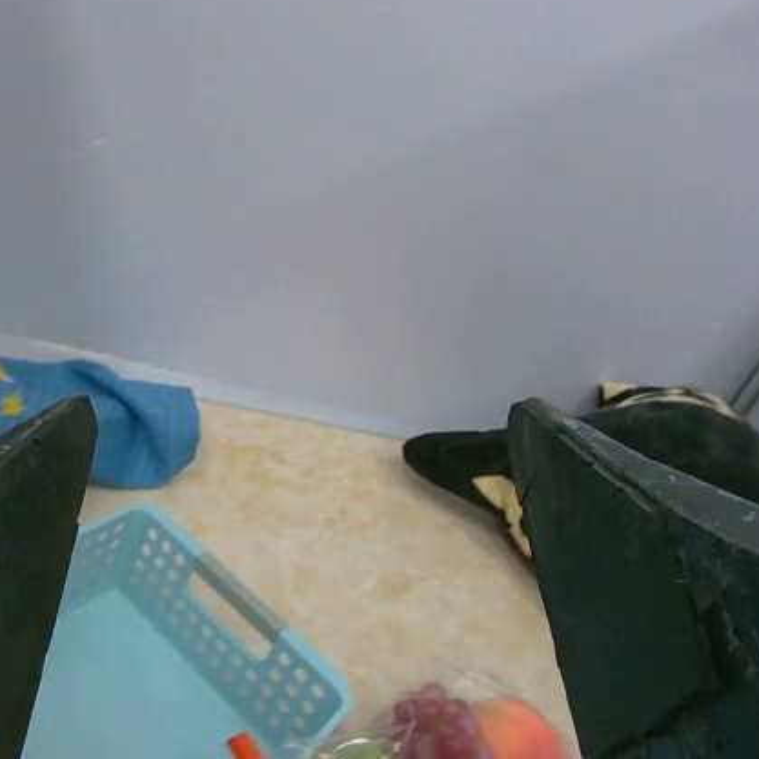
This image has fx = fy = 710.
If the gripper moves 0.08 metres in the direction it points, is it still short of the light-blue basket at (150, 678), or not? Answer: No
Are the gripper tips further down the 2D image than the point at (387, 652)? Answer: No
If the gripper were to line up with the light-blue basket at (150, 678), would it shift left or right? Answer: left
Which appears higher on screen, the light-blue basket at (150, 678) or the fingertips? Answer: The fingertips
